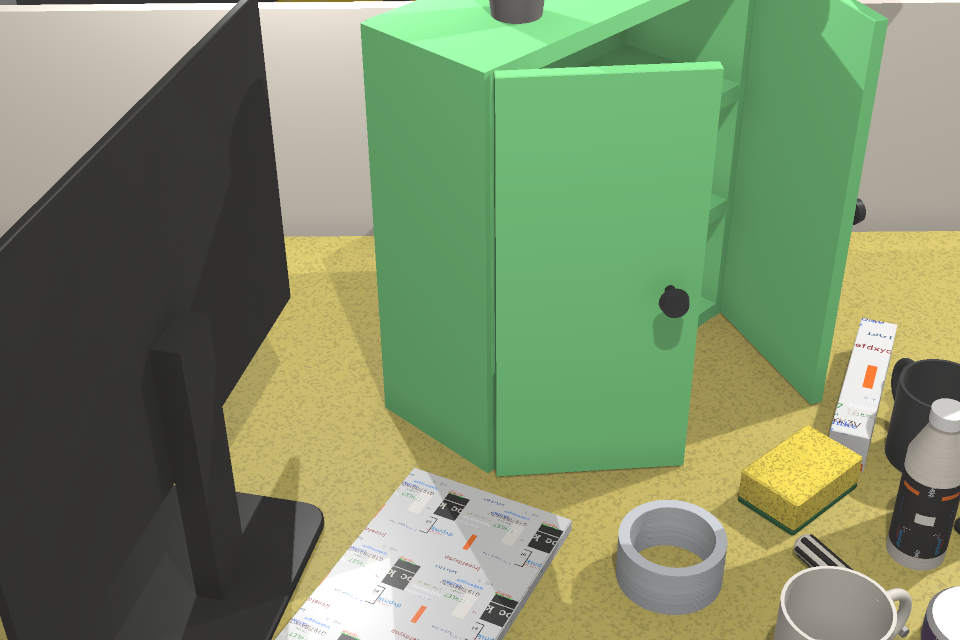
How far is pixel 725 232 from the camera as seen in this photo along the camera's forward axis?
4.849 feet

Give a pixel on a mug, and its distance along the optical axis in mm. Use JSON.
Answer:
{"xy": [839, 607], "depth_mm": 1110}

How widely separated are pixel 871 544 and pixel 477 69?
57.2 cm

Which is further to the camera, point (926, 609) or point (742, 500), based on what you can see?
point (742, 500)

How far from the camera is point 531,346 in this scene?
1.225m

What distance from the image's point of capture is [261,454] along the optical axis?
1.348m

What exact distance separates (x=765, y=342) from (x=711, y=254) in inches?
4.70

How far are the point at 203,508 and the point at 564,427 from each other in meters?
0.361

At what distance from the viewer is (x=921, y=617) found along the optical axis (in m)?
1.160

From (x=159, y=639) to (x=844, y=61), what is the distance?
0.795 meters

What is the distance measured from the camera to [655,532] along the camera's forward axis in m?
1.225

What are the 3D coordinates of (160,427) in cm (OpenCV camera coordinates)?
(-25.5, 8.6, 106.2)

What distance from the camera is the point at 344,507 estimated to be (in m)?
1.282

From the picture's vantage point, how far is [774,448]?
50.63 inches

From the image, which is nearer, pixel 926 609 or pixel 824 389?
pixel 926 609

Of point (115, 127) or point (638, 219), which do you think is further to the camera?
point (638, 219)

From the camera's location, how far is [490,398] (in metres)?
1.271

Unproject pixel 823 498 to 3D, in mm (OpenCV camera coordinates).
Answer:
(324, 168, 1253)

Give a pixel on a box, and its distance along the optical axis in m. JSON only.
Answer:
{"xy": [863, 387], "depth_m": 1.358}
